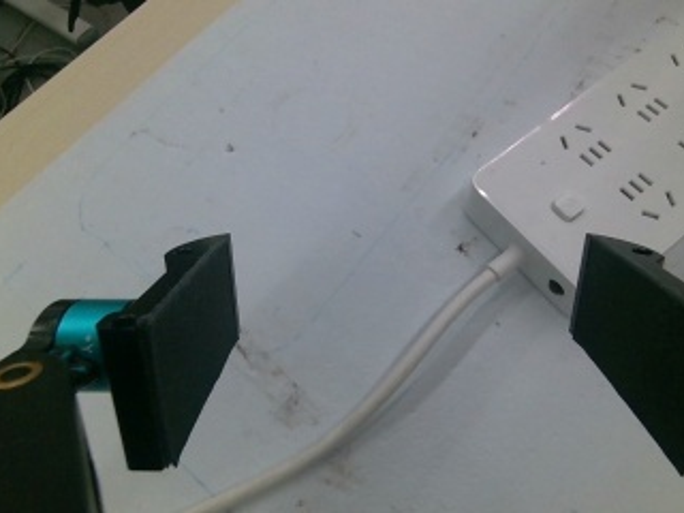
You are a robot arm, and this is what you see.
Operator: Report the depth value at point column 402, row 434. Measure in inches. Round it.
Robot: 8 inches.
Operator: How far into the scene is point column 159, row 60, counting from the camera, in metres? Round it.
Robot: 0.35 metres.
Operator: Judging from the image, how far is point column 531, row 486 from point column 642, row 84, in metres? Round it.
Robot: 0.21 metres.
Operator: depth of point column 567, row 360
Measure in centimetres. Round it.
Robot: 22 centimetres.
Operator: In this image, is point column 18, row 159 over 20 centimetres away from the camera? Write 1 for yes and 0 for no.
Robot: 1
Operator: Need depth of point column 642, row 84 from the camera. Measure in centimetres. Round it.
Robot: 24 centimetres.
